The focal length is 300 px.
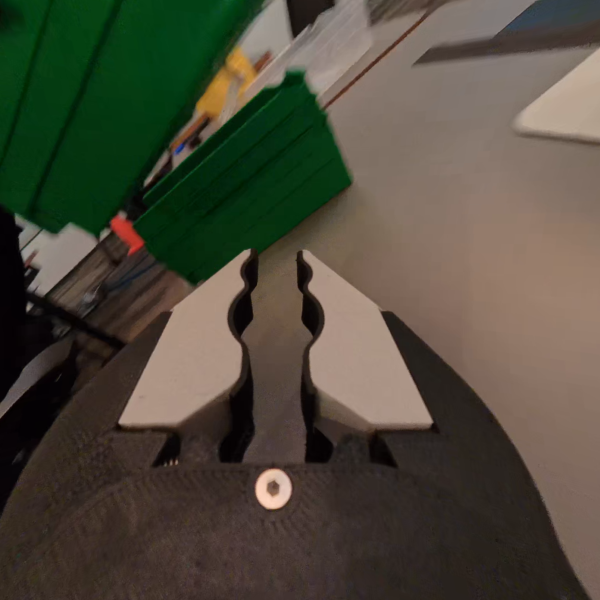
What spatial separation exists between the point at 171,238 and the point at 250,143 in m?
0.160

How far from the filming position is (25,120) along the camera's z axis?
164 mm

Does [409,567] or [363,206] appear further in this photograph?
[363,206]

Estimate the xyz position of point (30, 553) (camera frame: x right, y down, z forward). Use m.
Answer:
(-0.041, 0.038, 0.045)

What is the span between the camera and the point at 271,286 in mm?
397

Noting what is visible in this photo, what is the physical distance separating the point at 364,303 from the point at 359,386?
3.3cm

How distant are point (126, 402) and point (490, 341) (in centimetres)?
22.9

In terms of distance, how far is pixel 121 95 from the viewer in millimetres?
153

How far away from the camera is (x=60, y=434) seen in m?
0.059

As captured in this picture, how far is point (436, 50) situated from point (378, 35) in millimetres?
319

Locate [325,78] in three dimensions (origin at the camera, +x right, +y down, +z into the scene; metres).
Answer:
(0.059, -0.540, 0.699)

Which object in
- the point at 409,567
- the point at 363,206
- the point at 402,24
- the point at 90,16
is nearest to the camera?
the point at 409,567

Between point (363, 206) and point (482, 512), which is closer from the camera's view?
point (482, 512)

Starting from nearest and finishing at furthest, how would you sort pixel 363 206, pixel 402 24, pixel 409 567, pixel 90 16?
1. pixel 409 567
2. pixel 90 16
3. pixel 363 206
4. pixel 402 24

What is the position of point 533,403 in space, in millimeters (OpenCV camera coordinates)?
(135, 59, 191)

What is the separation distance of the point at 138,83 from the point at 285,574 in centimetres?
20.6

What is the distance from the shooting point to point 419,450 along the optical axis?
63 mm

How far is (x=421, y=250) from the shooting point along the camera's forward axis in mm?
296

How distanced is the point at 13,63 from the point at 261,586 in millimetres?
249

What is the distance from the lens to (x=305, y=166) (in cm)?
38.2

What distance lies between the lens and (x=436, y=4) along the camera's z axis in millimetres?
2482

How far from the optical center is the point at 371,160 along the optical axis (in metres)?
0.434
